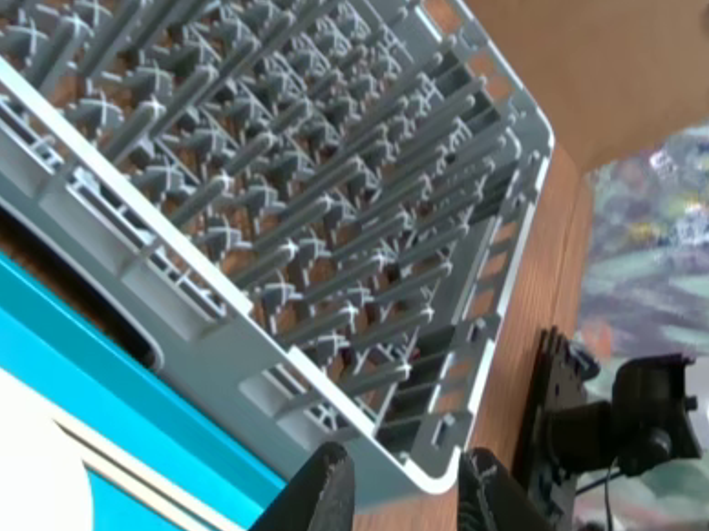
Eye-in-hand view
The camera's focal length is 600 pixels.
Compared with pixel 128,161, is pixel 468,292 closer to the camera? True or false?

false

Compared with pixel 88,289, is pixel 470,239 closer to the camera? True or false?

false

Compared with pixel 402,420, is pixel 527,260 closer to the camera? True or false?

false

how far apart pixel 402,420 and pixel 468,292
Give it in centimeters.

13.2

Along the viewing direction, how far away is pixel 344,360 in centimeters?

46.2

